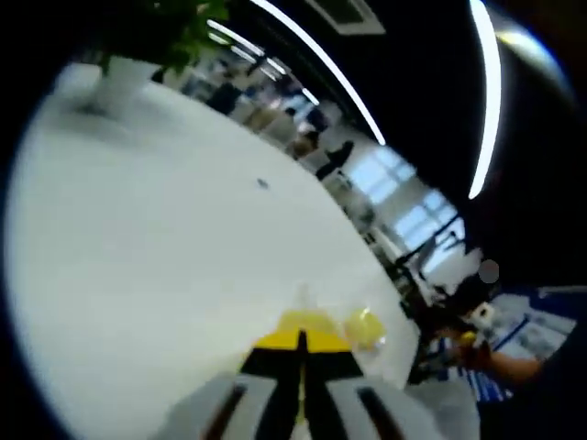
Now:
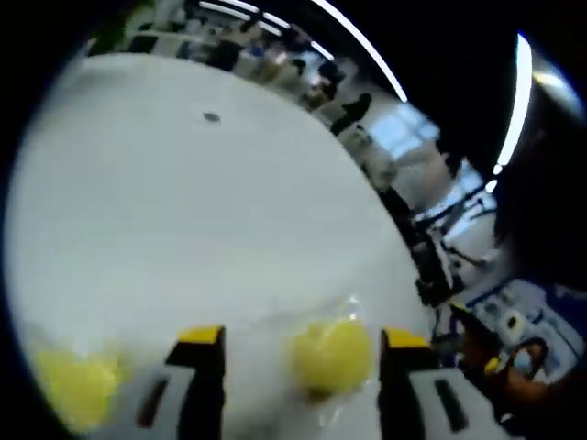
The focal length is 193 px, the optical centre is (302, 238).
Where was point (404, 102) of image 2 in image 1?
[382, 145]
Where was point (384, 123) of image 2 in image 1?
[363, 167]
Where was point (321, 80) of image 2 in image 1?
[307, 126]
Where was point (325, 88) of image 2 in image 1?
[310, 134]
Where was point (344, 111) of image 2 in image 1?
[329, 159]
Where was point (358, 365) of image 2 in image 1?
[376, 328]
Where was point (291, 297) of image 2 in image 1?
[336, 298]
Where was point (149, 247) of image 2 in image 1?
[275, 269]
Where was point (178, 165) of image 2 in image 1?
[266, 223]
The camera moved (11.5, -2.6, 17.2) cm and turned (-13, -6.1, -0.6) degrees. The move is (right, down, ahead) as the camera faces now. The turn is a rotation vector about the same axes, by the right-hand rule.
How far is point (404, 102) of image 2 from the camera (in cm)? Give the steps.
In image 1: (382, 145)
Lens distortion: too large to triangulate
Depth ≈ 346.6 cm
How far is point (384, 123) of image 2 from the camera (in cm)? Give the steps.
In image 1: (363, 167)
Lens distortion: too large to triangulate
Depth ≈ 389.2 cm
